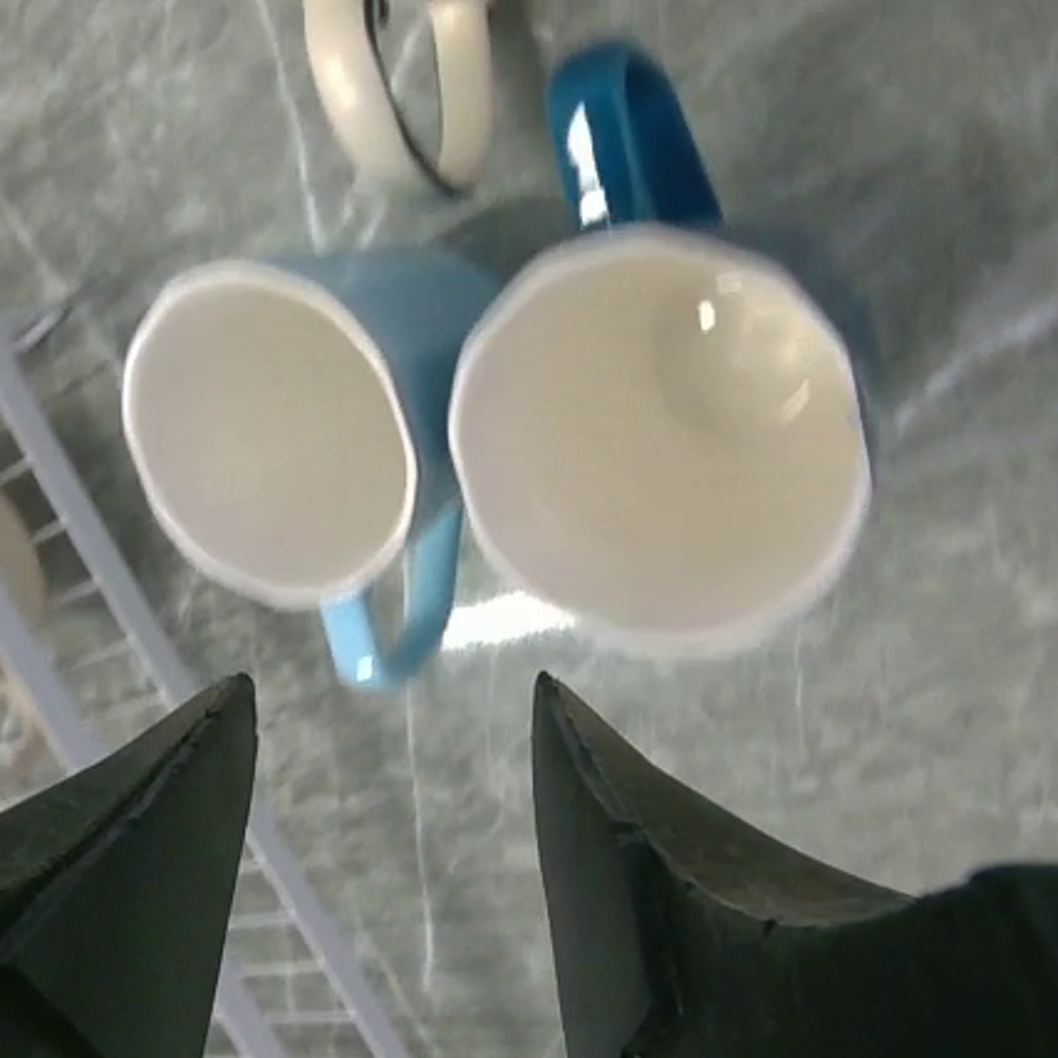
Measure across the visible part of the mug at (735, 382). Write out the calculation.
Real size ≈ 7.2 cm
Opposite edges: (497, 305), (867, 425)
Size in the image = √((867 - 497)² + (425 - 305)²) = 389 px
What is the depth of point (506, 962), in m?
0.422
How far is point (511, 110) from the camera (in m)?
0.283
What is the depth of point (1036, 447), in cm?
25.7
